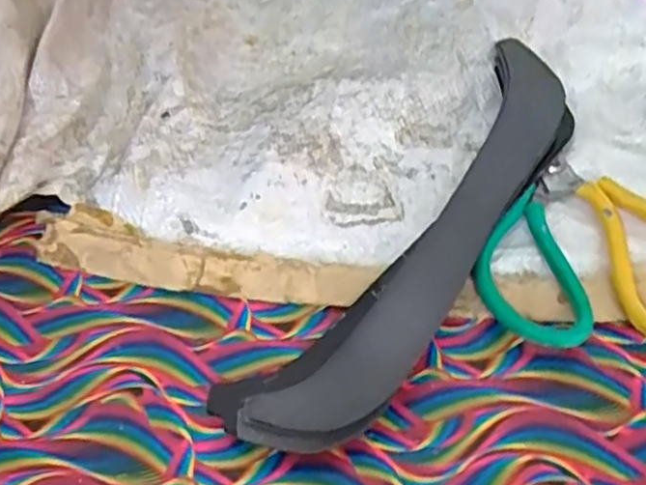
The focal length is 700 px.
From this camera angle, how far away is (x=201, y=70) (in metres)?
0.504

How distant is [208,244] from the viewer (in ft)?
1.286

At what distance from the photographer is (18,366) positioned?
0.359 m

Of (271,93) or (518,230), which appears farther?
(271,93)

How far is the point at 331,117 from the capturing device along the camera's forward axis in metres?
0.448

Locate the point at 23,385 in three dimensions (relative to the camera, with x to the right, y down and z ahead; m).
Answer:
(-0.150, 0.072, 0.348)

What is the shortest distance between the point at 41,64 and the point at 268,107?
0.167 meters

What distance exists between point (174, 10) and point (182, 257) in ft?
0.809

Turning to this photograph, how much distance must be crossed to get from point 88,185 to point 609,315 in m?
0.316

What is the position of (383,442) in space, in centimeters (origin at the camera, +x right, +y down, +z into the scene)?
(2.8, 9.1, 31.8)

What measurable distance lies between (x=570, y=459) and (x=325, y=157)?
220 mm

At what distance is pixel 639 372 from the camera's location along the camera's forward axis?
0.340m

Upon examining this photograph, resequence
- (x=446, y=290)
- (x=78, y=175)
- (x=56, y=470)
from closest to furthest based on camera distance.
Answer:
1. (x=56, y=470)
2. (x=446, y=290)
3. (x=78, y=175)

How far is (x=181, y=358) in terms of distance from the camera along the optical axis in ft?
1.168

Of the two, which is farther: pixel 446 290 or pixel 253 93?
pixel 253 93

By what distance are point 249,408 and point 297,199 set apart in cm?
13.8

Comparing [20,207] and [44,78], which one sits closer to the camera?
[20,207]

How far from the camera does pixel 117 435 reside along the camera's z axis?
0.328 m

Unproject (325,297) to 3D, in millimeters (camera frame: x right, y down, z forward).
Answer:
(2, 29, 374)

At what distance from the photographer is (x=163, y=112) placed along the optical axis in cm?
46.1

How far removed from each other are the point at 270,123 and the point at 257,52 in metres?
0.106

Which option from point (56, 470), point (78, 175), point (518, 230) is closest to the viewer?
point (56, 470)

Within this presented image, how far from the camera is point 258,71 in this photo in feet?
1.678
